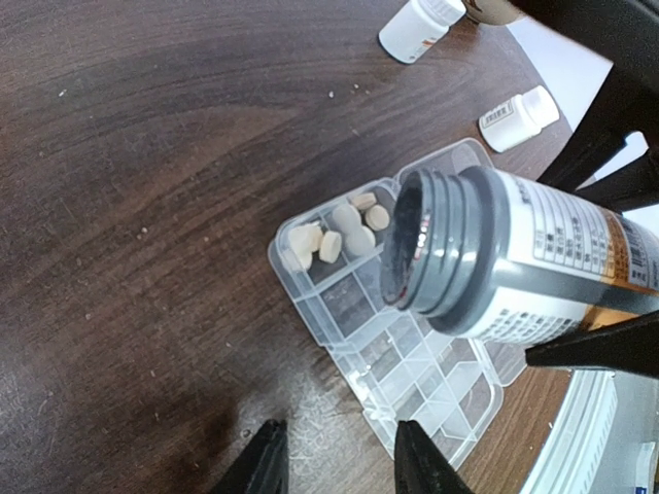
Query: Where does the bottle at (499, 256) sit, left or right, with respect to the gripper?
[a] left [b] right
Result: [b] right
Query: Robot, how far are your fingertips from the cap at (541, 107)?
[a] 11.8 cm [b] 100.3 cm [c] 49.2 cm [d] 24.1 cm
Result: [d] 24.1 cm
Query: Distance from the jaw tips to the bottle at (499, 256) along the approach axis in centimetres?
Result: 0.6 cm
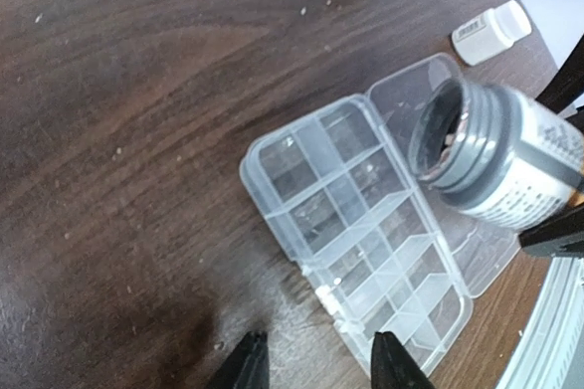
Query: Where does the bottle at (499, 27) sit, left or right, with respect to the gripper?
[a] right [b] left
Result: [a] right
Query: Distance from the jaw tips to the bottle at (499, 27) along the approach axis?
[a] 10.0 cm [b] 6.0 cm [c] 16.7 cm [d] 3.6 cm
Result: [c] 16.7 cm
